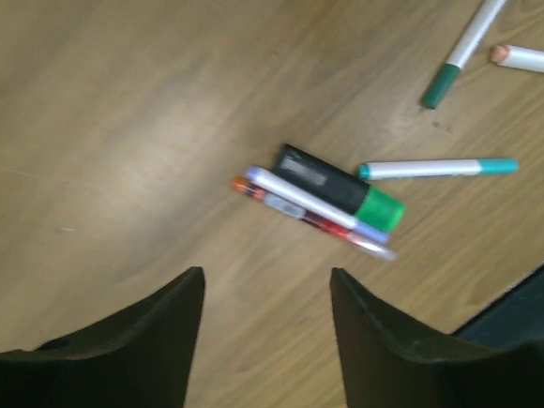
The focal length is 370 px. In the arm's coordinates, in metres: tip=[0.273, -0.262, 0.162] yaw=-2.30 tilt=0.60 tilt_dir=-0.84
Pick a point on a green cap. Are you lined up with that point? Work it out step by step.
Green cap: at (380, 211)
Spot straight below the gripper: (259, 201)
Offset right in the picture ≈ 0.092 m
Offset up in the picture ≈ -0.005 m
Picture right, in the arm's axes = (cos(yaw), sin(yaw)) = (cos(-2.30), sin(-2.30)) = (-0.666, -0.746)
Picture up, in the arm's axes = (-sin(yaw), cos(yaw)) = (0.746, -0.666)
Move = offset right × picture right + offset up × picture up = 0.092 × (-0.666, -0.746) + (-0.005) × (0.746, -0.666) = (-0.065, -0.065) m
Goal = tip + move = (0.273, -0.262) + (-0.065, -0.065) = (0.208, -0.327) m
Length of the move = √((-0.065)² + (-0.065)²) = 0.092 m
Lined up (within 0.02 m)? 0.092 ≥ 0.02, so no
